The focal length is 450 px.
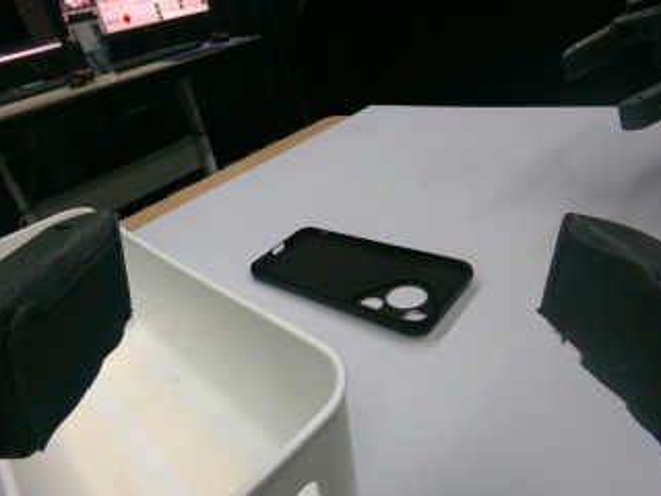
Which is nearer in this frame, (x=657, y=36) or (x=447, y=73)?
(x=657, y=36)

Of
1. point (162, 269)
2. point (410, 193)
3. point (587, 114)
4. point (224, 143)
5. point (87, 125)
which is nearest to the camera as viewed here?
point (162, 269)

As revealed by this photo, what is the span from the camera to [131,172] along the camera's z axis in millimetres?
1784

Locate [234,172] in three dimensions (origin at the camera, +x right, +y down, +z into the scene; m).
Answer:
(-0.146, -0.114, 0.671)

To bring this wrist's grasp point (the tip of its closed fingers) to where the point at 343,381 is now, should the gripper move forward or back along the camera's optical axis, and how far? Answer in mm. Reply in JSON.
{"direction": "forward", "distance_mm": 31}

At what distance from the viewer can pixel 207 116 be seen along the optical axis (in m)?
2.377

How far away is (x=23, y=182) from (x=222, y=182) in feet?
4.868

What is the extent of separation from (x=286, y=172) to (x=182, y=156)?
1.501m

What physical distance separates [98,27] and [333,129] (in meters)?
0.970

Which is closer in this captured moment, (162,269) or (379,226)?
(162,269)

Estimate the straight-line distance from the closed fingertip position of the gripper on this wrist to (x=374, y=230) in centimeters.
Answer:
30.2

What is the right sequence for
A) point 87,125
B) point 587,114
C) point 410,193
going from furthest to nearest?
point 87,125 → point 587,114 → point 410,193

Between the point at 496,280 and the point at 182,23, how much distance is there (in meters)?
2.088

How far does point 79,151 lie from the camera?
1.828m

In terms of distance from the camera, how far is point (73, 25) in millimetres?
1212

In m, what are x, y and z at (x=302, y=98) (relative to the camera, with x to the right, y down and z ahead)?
(-0.103, -0.545, 1.627)

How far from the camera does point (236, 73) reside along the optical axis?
2.434 metres

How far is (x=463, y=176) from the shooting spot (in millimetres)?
478

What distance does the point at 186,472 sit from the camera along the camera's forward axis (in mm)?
225

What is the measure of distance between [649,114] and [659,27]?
71mm

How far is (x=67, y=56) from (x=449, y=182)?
1.602 meters

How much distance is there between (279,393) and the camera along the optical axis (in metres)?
0.196

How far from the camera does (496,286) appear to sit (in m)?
0.316

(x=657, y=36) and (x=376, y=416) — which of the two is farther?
(x=657, y=36)

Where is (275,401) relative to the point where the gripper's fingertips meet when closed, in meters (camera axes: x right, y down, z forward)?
(-0.028, 0.068, 0.091)

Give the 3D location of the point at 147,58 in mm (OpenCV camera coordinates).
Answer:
(-621, -642, 1482)

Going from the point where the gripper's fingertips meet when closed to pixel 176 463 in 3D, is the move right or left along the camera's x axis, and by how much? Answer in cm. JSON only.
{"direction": "left", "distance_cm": 8.4}
